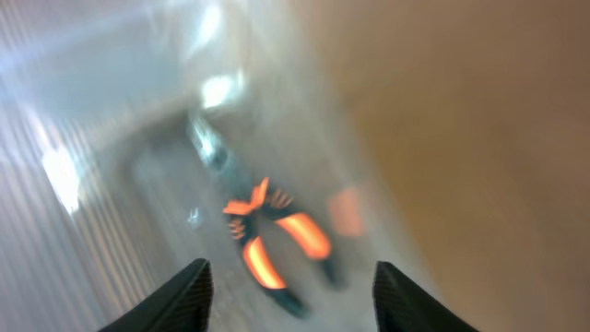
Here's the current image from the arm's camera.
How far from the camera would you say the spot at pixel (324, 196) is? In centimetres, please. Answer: 23.6 centimetres
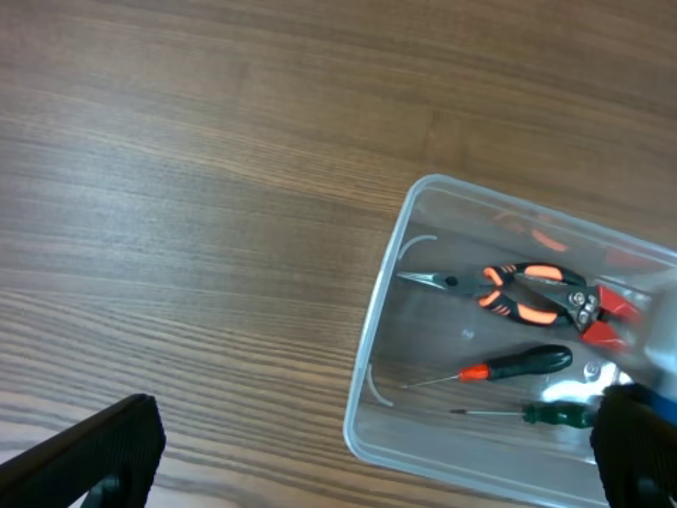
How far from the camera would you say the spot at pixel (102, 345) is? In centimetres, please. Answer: 36.2 centimetres
